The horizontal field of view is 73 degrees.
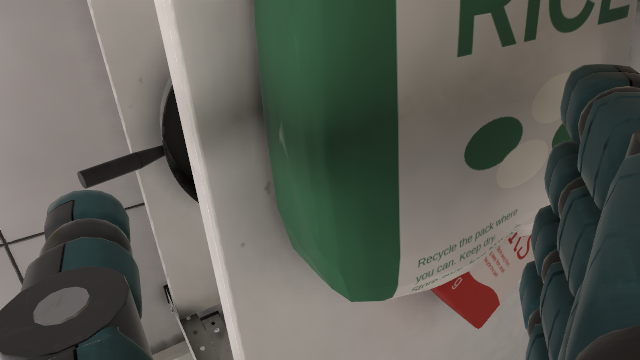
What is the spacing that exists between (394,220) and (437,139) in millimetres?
46

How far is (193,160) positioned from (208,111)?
4.0 cm

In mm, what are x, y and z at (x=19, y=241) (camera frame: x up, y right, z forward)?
(-91, -445, 639)

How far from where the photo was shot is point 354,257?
21.7 cm

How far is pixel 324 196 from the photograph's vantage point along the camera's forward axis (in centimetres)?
20.1

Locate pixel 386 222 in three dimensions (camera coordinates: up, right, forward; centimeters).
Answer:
(-2.1, 3.3, 21.6)

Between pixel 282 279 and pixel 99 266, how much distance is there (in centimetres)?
17.5

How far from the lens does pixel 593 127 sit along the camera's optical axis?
11.4 cm

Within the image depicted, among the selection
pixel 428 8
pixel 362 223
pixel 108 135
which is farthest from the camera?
pixel 108 135

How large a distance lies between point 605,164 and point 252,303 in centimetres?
23.0

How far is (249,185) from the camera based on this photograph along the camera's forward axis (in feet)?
0.829

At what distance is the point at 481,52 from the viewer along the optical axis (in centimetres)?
20.8

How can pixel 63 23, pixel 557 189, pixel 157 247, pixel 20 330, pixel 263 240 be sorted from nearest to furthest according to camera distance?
pixel 20 330
pixel 557 189
pixel 263 240
pixel 63 23
pixel 157 247

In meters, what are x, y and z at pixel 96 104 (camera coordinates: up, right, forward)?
(0.110, -0.325, 0.628)

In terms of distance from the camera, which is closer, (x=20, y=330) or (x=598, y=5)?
(x=20, y=330)

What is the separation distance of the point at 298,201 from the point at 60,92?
0.533 meters

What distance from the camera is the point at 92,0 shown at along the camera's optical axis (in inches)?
20.65

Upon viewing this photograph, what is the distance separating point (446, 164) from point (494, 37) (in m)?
0.065

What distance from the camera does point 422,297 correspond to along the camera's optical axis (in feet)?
1.255

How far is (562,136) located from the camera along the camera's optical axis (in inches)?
10.62

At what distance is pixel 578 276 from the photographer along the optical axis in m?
0.116

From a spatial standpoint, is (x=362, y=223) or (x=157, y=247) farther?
(x=157, y=247)
